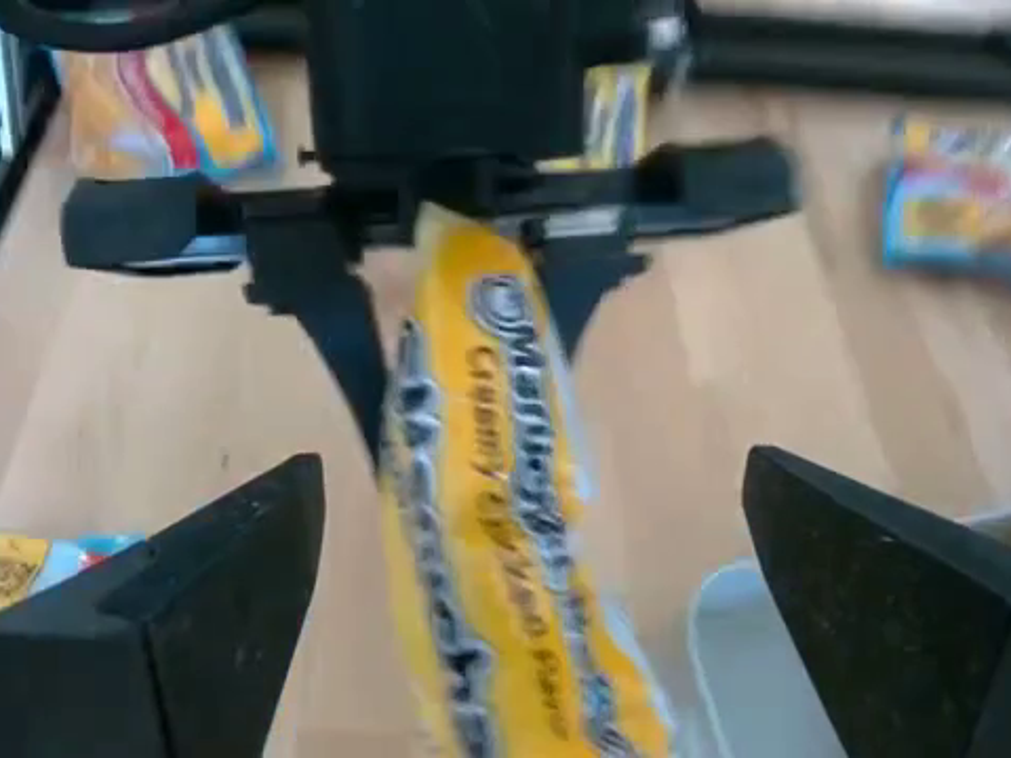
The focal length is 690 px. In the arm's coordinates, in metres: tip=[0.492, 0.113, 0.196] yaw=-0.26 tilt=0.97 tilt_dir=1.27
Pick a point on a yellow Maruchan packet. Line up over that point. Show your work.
Yellow Maruchan packet: at (529, 670)
Where the gripper would land: (463, 714)
Offset right in the image: about 0.000 m
Offset up in the image: about -0.023 m, ignoring height (the point only appears above the landing spot because of the viewpoint)
Image right, in the arm's axes = (cos(yaw), sin(yaw)) = (cos(-0.26), sin(-0.26)) = (0.966, -0.257)
Image up, in the arm's axes = (-sin(yaw), cos(yaw)) = (0.257, 0.966)
Move = offset right * image right + offset up * image up = 0.000 * (0.966, -0.257) + (-0.023) * (0.257, 0.966) = (-0.006, -0.022) m
Target = tip + move = (0.492, 0.113) + (-0.006, -0.022) = (0.486, 0.091) m
Distance to move = sqrt((-0.006)^2 + (-0.022)^2) = 0.023 m
Lined up to begin with (within 0.02 m)? 0.023 >= 0.02, so no
